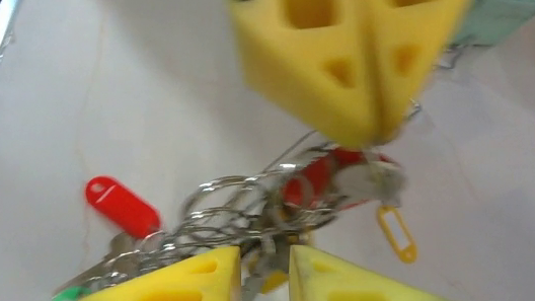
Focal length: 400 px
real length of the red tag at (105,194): 4.7cm
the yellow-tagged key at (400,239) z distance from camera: 31.5cm
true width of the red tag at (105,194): 1.8cm
